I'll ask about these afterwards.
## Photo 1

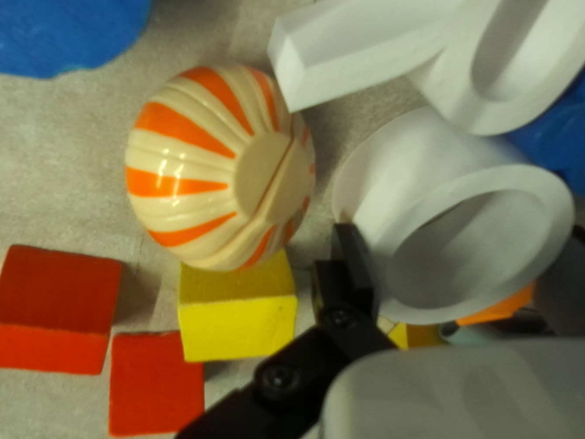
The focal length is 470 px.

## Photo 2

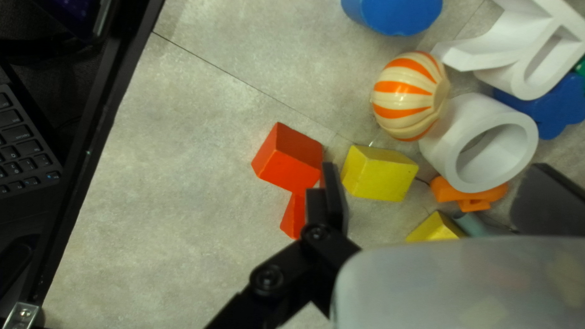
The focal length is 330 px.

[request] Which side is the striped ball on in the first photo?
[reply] left
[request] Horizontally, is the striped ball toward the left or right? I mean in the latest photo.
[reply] right
